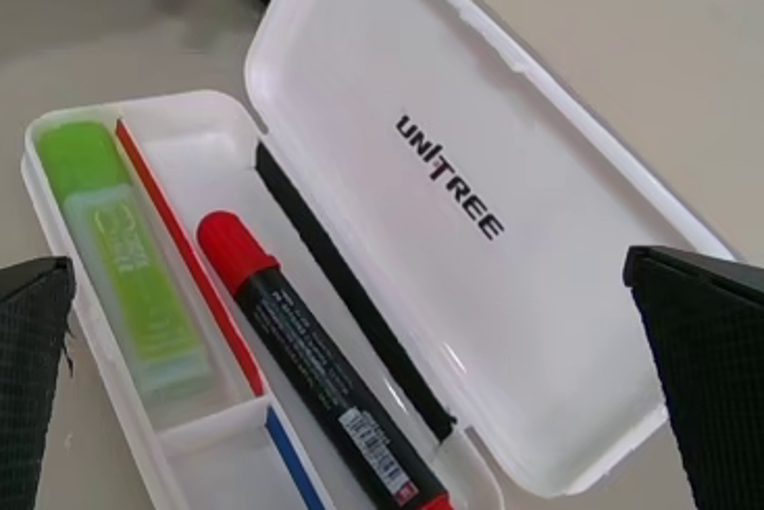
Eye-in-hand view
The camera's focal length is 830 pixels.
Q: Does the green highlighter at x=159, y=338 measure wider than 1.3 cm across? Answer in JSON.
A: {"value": true}
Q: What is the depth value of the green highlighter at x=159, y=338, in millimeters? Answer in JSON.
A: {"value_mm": 258}
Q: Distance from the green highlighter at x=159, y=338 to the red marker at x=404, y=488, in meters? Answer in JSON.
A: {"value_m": 0.087}
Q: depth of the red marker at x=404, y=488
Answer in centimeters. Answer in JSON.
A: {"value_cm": 23.2}
